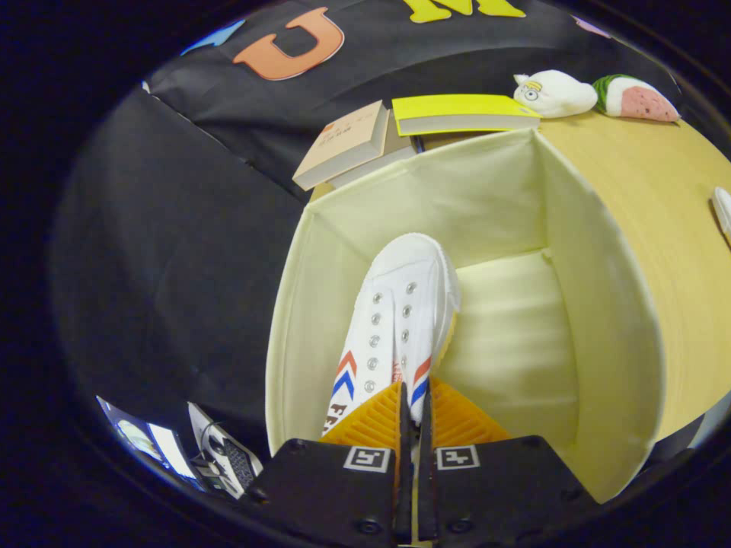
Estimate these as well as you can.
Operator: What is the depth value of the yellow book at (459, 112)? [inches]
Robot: 12.0
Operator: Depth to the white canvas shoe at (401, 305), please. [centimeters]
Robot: 15.4
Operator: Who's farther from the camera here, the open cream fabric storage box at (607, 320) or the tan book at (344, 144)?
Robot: tan book
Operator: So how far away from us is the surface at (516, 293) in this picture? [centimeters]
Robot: 21.8
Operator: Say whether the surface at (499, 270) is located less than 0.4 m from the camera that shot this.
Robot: yes
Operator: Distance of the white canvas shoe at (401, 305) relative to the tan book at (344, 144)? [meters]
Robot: 0.346
